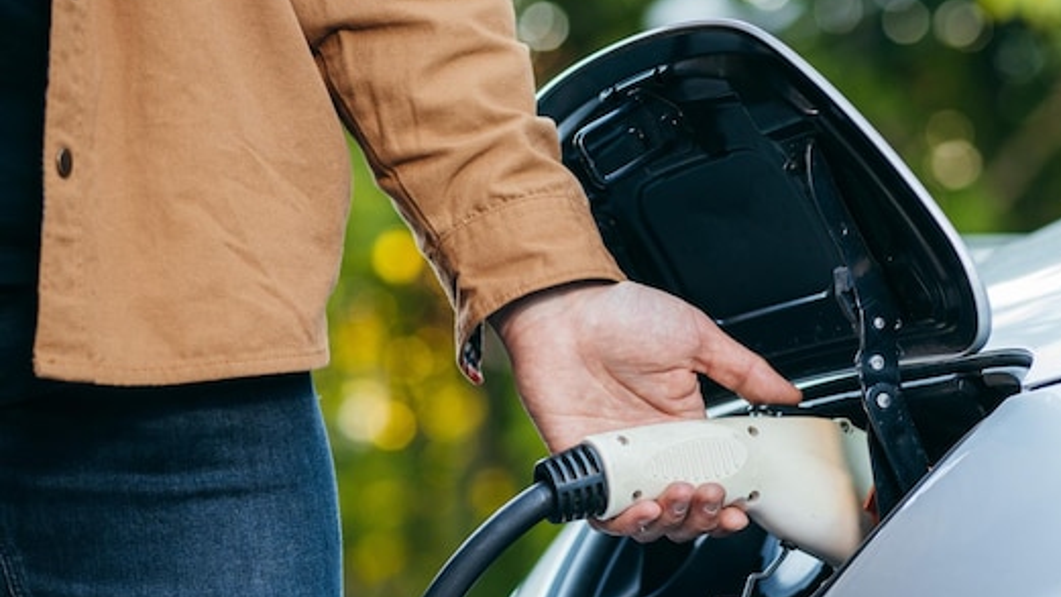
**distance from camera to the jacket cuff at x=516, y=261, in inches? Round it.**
Approximately 67in.

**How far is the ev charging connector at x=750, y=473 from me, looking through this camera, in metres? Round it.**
Maybe 1.75m.

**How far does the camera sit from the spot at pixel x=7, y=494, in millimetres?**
About 1671mm from the camera.

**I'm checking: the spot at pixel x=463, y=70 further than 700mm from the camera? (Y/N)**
Y

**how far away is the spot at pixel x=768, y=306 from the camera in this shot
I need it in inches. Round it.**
Maybe 73in.

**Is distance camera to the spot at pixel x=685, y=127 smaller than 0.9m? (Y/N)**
N

